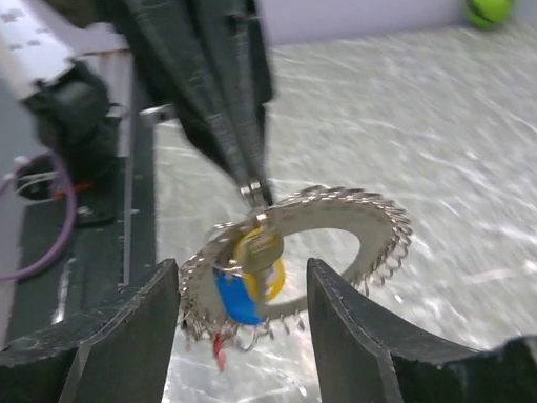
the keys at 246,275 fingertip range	5 centimeters
